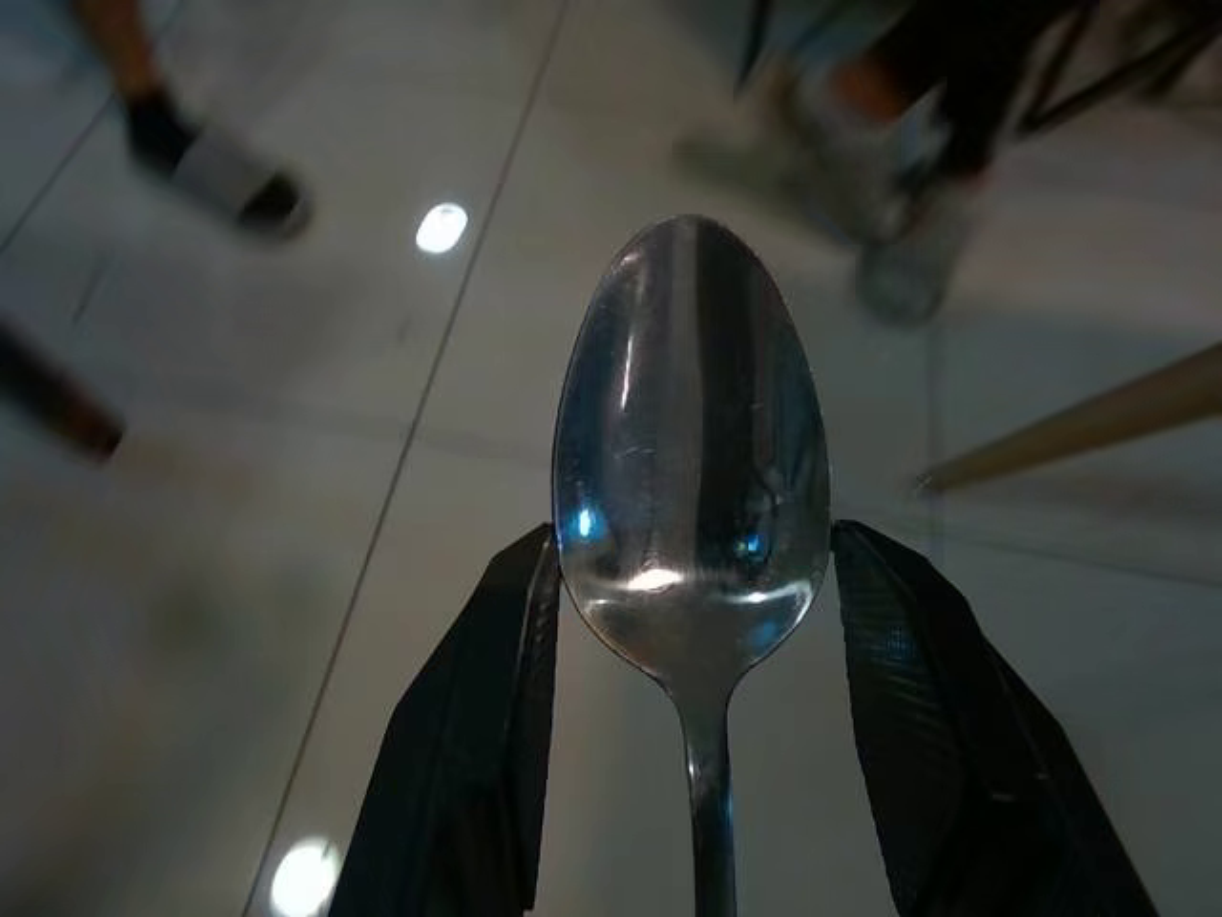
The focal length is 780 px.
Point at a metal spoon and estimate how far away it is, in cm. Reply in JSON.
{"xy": [690, 459], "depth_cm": 10.3}
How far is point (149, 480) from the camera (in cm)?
79.9
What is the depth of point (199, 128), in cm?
88.4
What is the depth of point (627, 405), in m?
0.111
